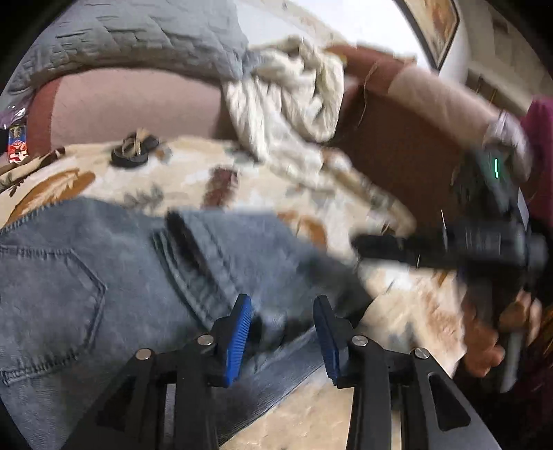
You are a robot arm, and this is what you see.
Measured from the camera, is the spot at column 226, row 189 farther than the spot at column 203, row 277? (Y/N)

Y

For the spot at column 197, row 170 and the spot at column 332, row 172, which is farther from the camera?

spot at column 332, row 172

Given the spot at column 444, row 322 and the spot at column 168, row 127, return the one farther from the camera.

spot at column 168, row 127

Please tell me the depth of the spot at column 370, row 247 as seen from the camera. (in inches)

6.0

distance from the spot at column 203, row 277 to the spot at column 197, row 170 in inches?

9.1

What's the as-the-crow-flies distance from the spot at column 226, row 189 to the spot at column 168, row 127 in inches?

9.3

